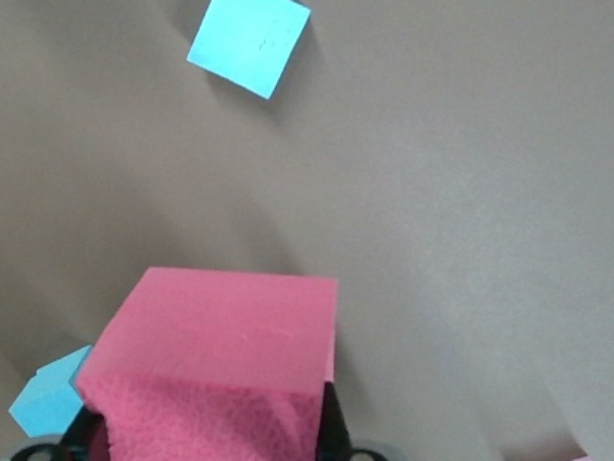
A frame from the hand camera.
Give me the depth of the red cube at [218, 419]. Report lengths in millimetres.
128 millimeters

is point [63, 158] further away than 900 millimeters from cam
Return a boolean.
false

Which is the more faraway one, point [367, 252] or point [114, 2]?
point [367, 252]

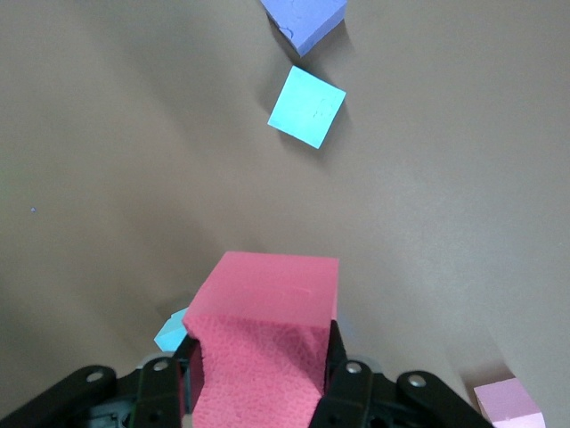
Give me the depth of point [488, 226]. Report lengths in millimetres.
421 millimeters

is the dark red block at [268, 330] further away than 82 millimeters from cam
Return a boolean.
true

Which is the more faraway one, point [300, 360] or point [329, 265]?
point [329, 265]

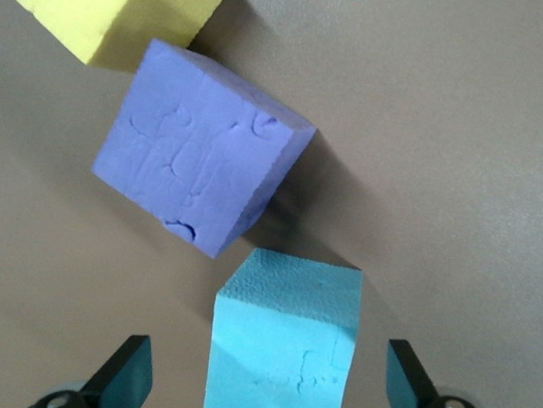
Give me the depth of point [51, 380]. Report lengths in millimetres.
276 millimeters

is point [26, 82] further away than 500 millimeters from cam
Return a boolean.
false

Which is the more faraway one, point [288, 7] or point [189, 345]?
point [189, 345]

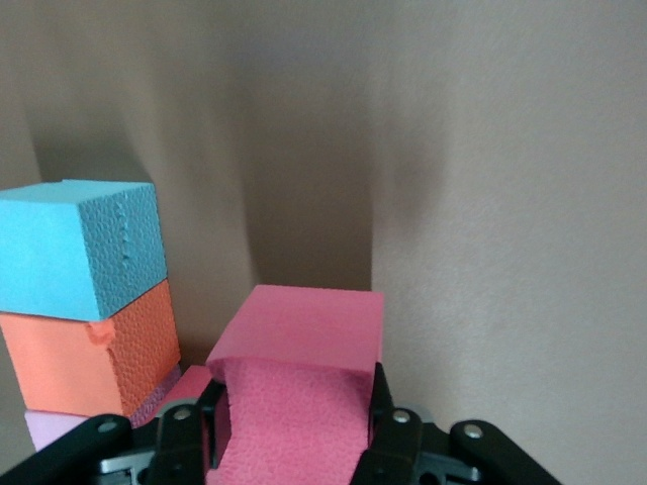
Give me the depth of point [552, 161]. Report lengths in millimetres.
181 millimeters

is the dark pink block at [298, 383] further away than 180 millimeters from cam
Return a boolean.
false

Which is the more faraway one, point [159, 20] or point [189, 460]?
point [159, 20]

